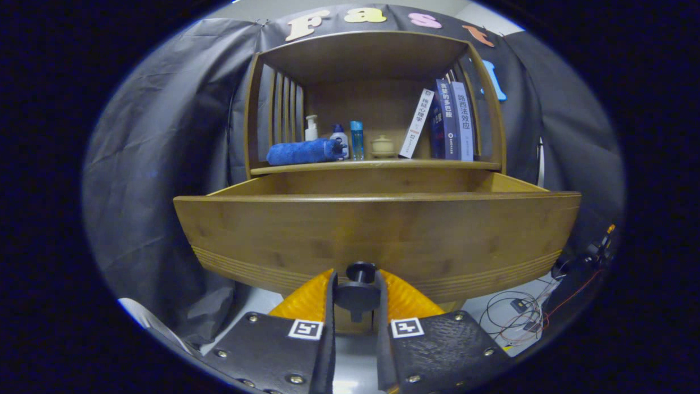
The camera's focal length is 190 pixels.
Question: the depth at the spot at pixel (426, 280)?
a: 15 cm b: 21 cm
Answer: a

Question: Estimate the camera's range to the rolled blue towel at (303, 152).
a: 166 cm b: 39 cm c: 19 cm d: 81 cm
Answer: b

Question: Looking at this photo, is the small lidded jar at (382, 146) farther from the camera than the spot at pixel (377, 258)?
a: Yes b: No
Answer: a

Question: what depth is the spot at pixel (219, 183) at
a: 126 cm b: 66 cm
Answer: b

